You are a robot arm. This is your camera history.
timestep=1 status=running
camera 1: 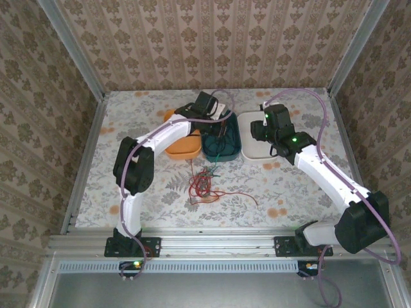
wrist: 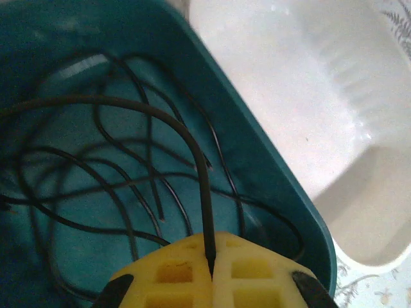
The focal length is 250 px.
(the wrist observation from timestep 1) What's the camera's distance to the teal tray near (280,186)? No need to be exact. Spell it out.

Sixteen centimetres

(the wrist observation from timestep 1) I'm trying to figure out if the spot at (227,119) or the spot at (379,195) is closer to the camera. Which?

The spot at (227,119)

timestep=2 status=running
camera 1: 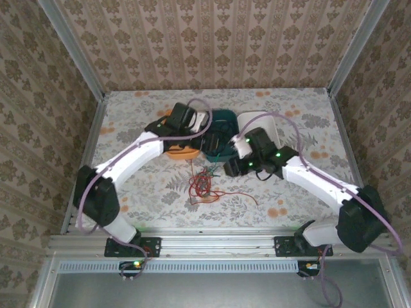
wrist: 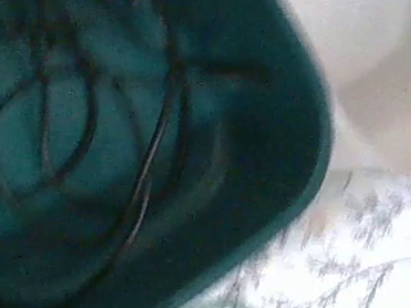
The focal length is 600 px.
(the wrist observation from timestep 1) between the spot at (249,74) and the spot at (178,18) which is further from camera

The spot at (249,74)

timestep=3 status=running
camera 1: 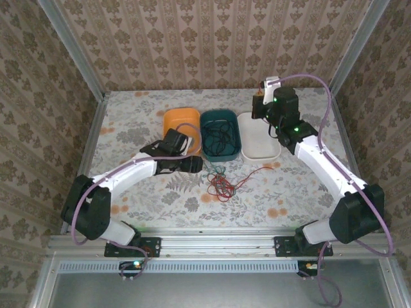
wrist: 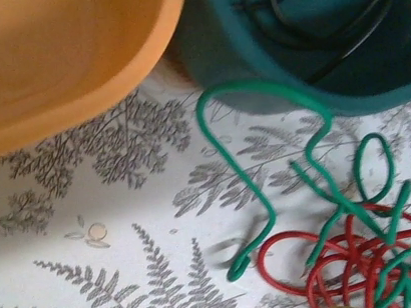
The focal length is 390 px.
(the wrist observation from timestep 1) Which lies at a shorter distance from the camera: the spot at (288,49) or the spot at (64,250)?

The spot at (64,250)

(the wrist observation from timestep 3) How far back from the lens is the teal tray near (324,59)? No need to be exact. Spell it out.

Twenty centimetres

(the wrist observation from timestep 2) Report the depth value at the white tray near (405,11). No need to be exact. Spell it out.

Thirty-six centimetres

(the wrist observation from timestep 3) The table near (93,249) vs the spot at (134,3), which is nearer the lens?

The spot at (134,3)

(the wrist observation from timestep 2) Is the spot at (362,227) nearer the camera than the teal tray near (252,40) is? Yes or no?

No

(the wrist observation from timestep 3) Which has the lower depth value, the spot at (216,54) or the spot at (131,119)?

The spot at (216,54)

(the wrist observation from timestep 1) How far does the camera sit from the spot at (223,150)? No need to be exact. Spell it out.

Twenty centimetres

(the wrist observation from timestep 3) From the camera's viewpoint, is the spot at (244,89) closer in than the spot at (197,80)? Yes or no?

Yes

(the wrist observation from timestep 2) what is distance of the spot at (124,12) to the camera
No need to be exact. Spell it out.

Twenty-eight centimetres

